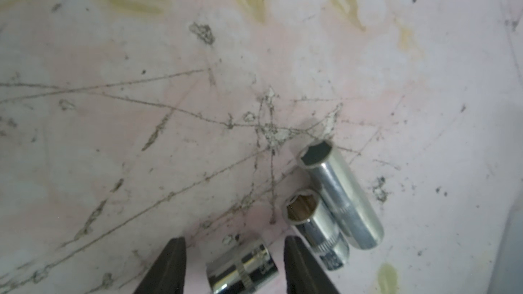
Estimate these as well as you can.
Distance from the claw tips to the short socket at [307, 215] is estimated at 32 millimetres.
